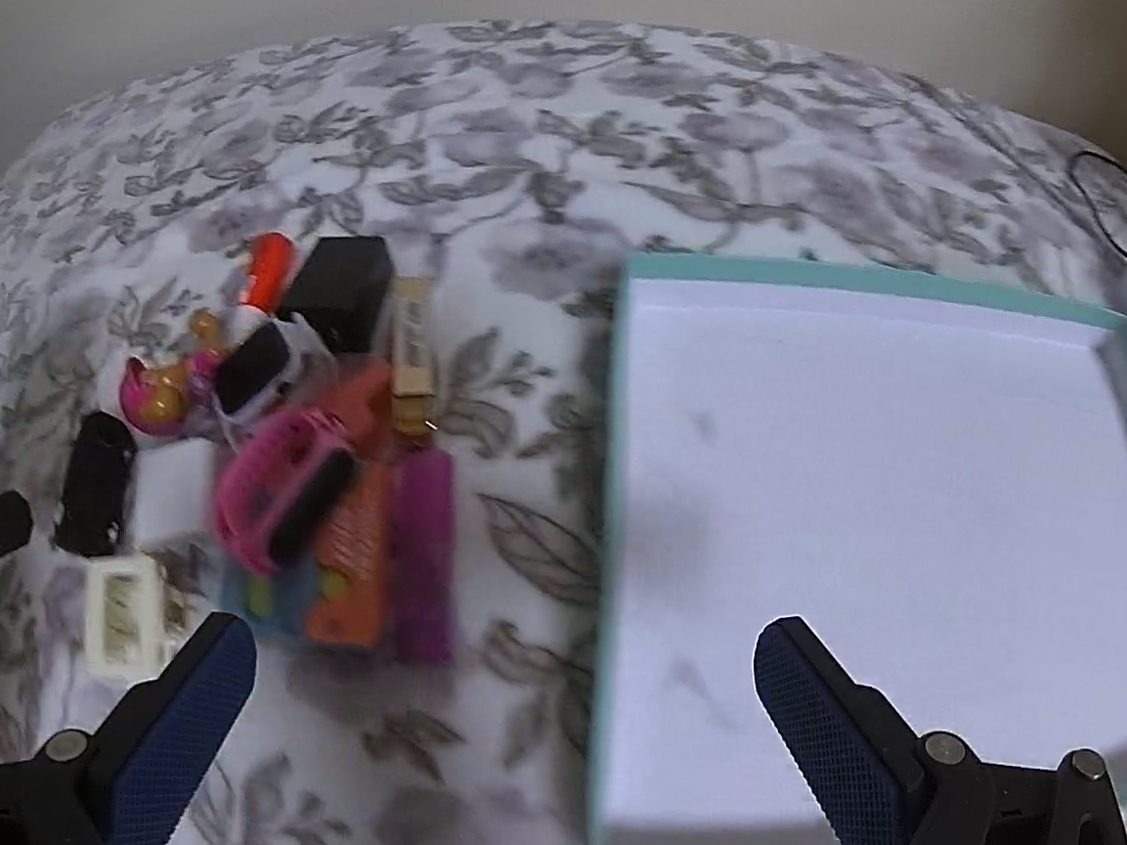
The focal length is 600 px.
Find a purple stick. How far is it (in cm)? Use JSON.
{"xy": [423, 555], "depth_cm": 21.2}
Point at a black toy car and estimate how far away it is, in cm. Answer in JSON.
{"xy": [96, 481], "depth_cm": 23.9}
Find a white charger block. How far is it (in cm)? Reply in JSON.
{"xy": [169, 496], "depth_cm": 22.1}
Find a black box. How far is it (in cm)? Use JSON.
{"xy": [343, 286], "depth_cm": 25.7}
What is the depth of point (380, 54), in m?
0.433
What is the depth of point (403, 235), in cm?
30.6
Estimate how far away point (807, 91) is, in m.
0.330
